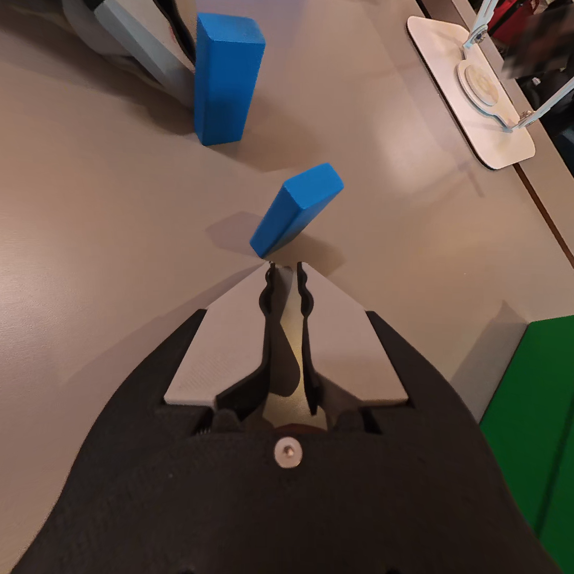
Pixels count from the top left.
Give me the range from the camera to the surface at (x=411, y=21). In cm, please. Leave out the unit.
30.7
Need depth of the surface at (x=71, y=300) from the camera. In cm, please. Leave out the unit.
11.3
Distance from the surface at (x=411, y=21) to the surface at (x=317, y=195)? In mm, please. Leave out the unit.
389
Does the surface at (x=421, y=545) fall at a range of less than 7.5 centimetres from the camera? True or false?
True.
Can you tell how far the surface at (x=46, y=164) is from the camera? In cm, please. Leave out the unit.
12.3
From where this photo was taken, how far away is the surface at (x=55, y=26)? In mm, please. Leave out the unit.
141
